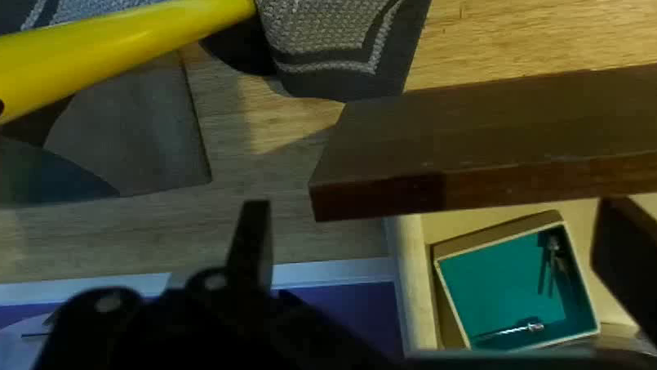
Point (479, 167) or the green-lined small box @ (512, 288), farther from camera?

the green-lined small box @ (512, 288)

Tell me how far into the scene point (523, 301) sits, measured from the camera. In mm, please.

344 mm

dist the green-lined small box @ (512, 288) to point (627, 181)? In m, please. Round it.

0.16 m

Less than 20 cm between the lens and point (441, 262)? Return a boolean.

false

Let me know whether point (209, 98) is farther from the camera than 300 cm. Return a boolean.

false

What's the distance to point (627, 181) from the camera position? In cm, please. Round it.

19 cm

